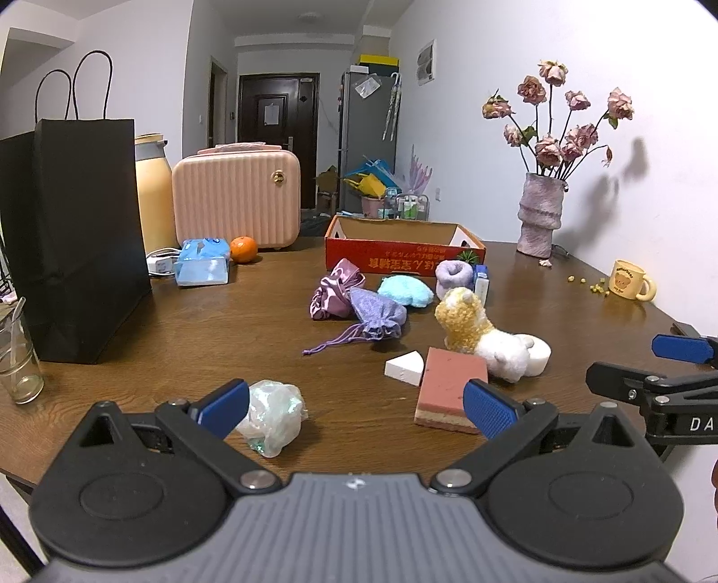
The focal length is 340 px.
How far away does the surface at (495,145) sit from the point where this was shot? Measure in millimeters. 1410
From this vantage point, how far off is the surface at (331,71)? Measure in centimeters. 406.2
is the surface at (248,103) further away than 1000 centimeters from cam no
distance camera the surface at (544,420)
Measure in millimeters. 80
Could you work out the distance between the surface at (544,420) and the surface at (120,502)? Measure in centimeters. 10.4
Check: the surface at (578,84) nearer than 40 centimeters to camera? no
